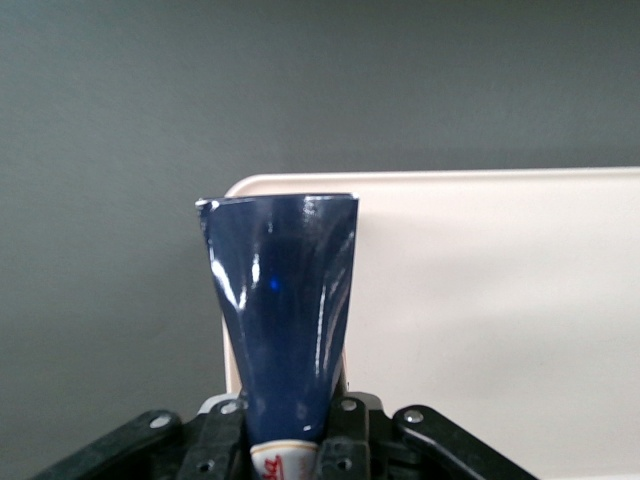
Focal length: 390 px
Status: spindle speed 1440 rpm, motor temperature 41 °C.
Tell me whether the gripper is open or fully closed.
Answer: It is partly open, with its jaws closed around an object.
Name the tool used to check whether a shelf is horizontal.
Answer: A spirit level
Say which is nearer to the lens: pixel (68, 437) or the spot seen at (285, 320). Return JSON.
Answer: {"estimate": "spot seen at (285, 320)"}
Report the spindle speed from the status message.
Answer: 1440 rpm
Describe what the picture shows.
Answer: A black gripper holds a shiny dark blue tube with a white end in front of a pale pinkish-white tray on a grey surface.
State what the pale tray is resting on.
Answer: The pale tray is on a plain grey surface.
